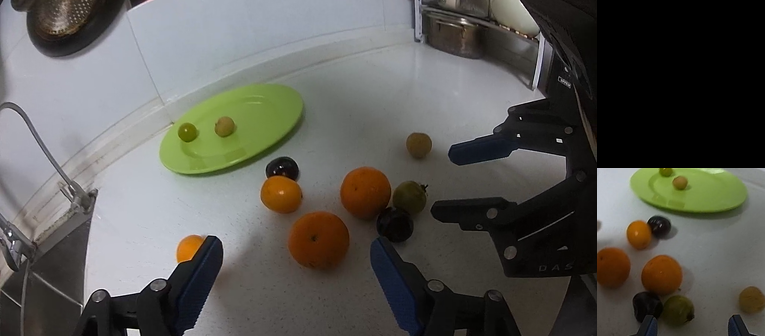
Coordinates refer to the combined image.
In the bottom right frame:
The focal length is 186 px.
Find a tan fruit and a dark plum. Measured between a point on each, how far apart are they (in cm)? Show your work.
Tan fruit: pixel (752, 299), depth ≈ 17.1 cm
Dark plum: pixel (647, 305), depth ≈ 15.3 cm
Offset across the image ≈ 9.6 cm
Depth offset = 17.1 - 15.3 = 1.8 cm
Distance = √(offset across the image² + depth offset²) = √(9.6² + 1.8²) = 9.8 cm
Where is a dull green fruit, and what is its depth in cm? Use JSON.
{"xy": [678, 311], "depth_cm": 15.3}
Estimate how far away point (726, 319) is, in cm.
17.8
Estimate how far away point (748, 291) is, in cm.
17.7
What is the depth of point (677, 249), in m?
0.228
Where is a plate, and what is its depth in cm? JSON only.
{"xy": [714, 195], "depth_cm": 31.6}
